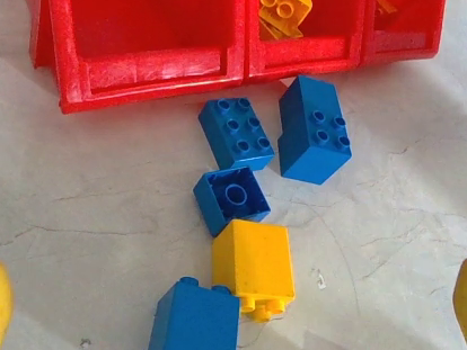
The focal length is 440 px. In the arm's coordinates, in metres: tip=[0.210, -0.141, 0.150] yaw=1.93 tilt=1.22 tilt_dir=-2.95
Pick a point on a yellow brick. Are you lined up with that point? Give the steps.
Yellow brick: pixel (254, 266)
Where the gripper would land if lowered vertically: below the picture
Gap right in the picture ≈ 0.057 m
Gap up in the picture ≈ 0.055 m
Picture right, in the arm's axes = (cos(yaw), sin(yaw)) = (cos(1.93), sin(1.93)) = (-0.352, 0.936)
Picture up, in the arm's axes = (-sin(yaw), cos(yaw)) = (-0.936, -0.352)
Move = gap right · picture right + gap up · picture up = 0.057 · (-0.352, 0.936) + 0.055 · (-0.936, -0.352) = (-0.072, 0.034) m
New position = tip + move = (0.210, -0.141) + (-0.072, 0.034) = (0.138, -0.107) m
Length of the move = √((-0.072)² + 0.034²) = 0.080 m
Lined up (within 0.02 m)? 0.080 ≥ 0.02, so no
